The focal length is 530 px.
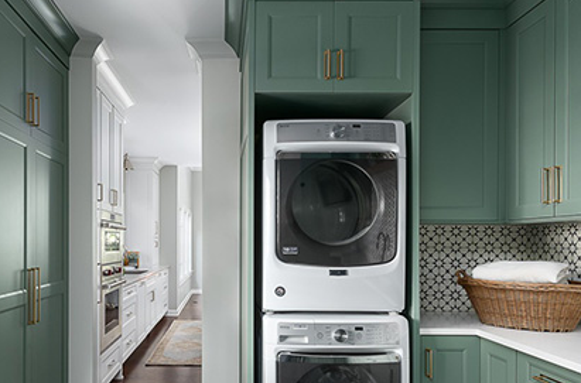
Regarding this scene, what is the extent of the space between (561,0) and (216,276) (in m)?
2.26

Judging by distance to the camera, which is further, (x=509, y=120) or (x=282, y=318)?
(x=509, y=120)

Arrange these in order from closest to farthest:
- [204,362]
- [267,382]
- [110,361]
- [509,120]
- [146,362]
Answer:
[267,382] → [509,120] → [204,362] → [110,361] → [146,362]

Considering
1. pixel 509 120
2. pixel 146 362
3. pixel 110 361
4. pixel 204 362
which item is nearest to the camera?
pixel 509 120

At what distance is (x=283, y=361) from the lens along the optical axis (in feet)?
7.33

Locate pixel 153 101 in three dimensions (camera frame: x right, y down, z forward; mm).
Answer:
(-1239, -798, 4737)

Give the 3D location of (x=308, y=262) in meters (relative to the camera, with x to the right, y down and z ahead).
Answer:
(0.07, 0.32, 2.35)

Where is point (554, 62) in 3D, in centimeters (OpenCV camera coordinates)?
(111, -54, 249)

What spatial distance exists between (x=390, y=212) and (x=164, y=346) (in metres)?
4.16

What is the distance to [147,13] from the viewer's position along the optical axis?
2993mm

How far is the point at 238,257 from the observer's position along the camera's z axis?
11.1 feet

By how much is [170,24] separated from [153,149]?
4.24m

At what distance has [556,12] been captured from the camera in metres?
2.50

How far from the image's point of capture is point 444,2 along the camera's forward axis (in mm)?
2839

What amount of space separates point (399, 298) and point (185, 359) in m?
3.39

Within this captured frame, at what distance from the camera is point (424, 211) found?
272cm

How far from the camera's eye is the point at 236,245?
3.40m

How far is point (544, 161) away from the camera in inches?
98.9

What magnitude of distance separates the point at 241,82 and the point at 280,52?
102cm

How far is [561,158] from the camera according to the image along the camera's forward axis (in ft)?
7.93

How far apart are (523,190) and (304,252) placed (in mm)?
1099

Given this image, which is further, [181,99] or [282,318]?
[181,99]

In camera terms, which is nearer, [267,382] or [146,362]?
[267,382]
